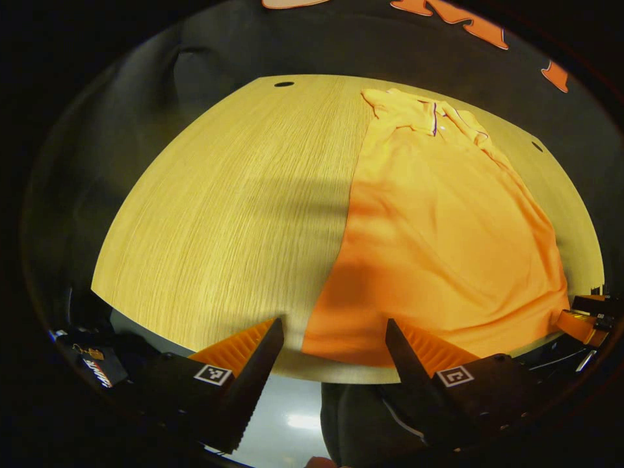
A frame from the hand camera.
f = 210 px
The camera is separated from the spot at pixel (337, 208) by 20 cm.
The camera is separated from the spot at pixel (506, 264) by 15 cm.
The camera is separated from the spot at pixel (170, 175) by 25 cm.
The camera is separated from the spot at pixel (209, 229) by 20 cm.
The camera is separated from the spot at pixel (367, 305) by 15 cm.
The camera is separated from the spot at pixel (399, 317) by 14 cm.
